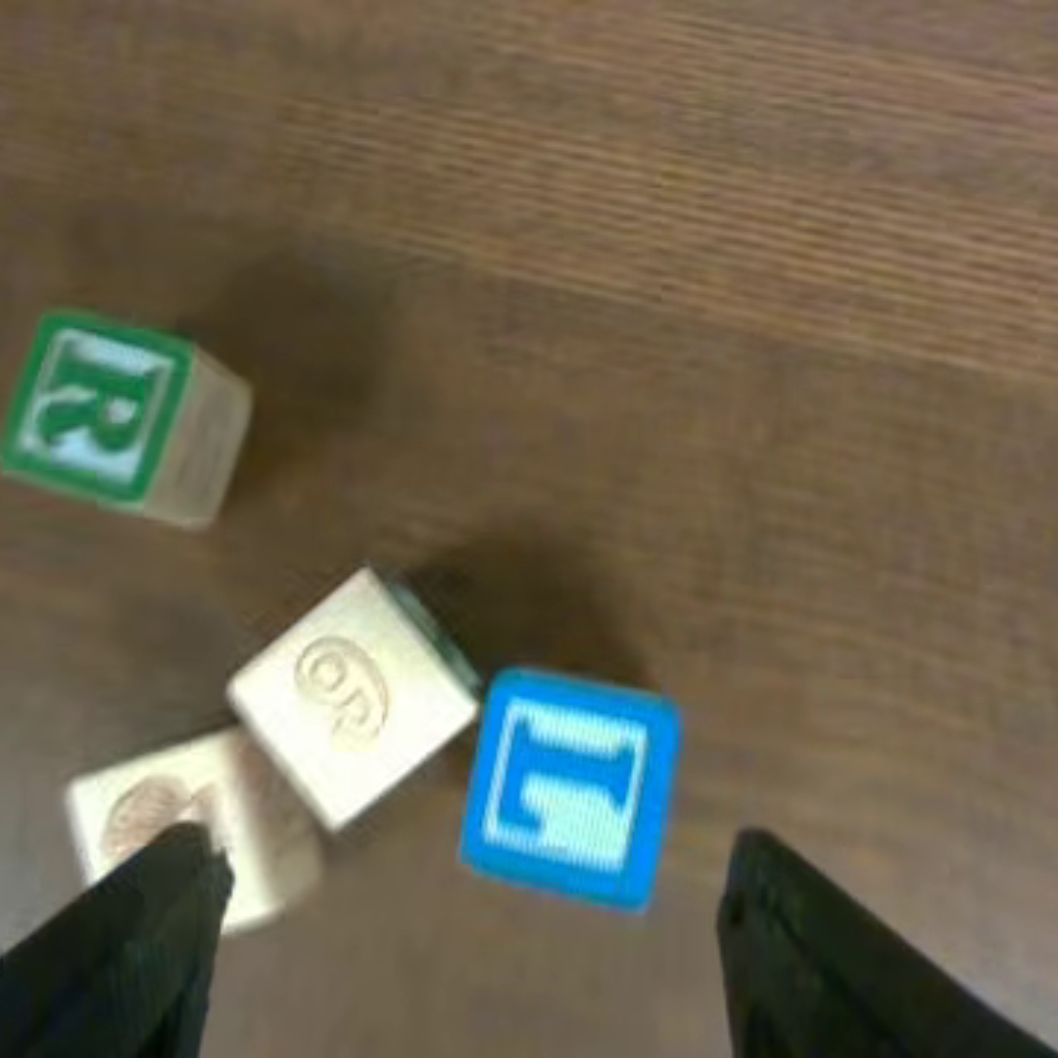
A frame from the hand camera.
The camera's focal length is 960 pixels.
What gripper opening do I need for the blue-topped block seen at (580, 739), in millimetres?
29 mm.
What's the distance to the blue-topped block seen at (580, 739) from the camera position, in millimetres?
147 mm.
